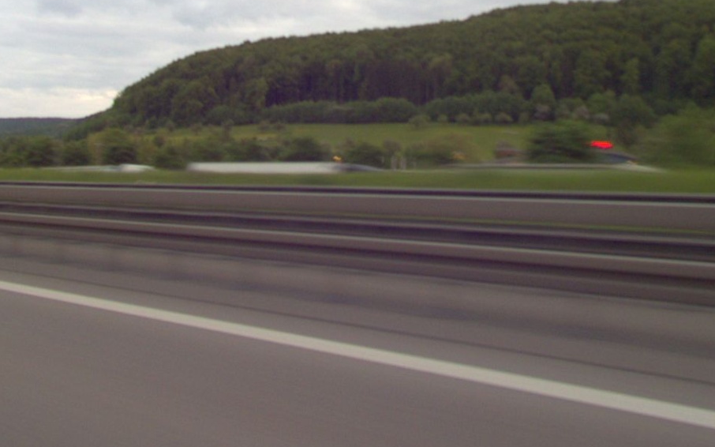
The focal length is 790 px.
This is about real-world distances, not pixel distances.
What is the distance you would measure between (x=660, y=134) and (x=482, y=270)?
7739cm

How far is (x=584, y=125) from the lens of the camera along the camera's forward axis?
77.2 m

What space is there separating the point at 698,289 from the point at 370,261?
2.91 m

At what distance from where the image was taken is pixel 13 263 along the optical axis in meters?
11.3

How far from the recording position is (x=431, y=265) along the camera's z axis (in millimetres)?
7291

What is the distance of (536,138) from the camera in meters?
77.8

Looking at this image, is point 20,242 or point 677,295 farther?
point 20,242

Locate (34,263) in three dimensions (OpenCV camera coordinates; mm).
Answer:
(-4773, 573, 11336)

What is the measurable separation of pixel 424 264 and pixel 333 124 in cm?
3951

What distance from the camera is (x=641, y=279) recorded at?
20.4 feet

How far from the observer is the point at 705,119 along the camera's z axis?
72.4m

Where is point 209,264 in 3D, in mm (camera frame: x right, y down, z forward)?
(-2119, 550, 11112)

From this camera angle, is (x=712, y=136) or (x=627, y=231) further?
(x=712, y=136)

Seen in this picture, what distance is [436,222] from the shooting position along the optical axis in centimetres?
1016

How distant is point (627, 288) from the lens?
6.26m

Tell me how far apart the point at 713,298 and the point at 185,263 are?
23.7ft

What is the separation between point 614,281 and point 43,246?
29.9ft

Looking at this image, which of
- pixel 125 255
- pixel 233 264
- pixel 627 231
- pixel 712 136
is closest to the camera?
pixel 627 231

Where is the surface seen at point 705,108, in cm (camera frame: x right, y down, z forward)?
(3102, -1017, 7303)

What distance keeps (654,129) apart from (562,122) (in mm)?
8863

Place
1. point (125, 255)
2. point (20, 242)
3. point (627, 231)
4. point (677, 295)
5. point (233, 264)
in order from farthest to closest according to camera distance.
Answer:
1. point (20, 242)
2. point (125, 255)
3. point (233, 264)
4. point (627, 231)
5. point (677, 295)

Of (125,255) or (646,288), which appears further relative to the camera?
(125,255)

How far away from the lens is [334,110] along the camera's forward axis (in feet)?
152
